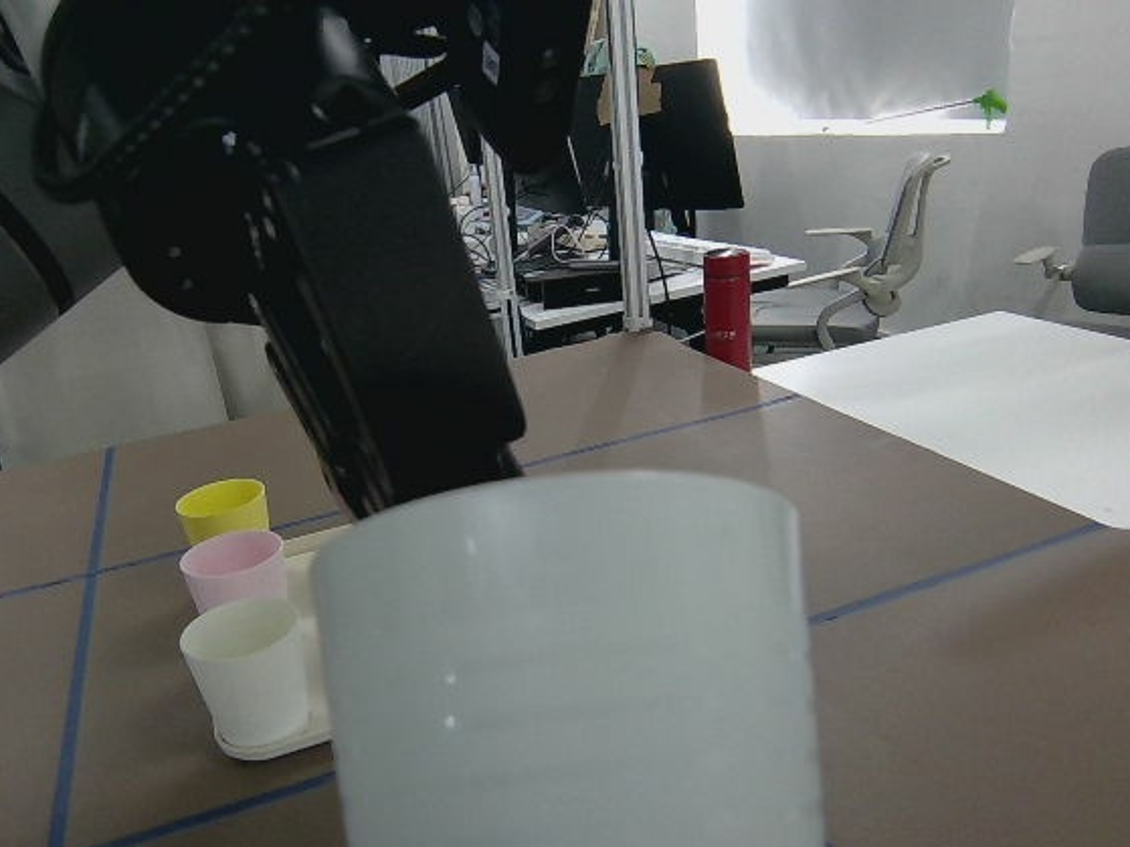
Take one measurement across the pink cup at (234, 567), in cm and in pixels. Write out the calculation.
Real size ≈ 7.2 cm
Opposite edges: (184, 577), (284, 559)
Apparent size = √((284 - 184)² + (577 - 559)²) = 102 px
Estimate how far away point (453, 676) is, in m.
0.14
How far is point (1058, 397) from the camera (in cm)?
126.0
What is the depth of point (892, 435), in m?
0.96
